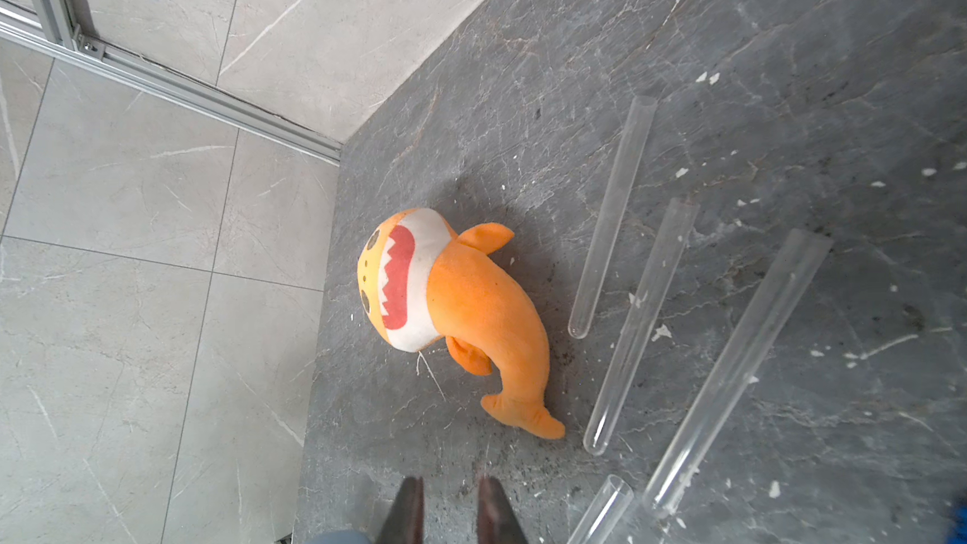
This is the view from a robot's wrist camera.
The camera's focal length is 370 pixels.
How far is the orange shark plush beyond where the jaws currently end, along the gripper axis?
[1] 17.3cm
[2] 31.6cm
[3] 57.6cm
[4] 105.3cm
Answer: [1]
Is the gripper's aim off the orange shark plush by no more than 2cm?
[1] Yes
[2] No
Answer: [2]
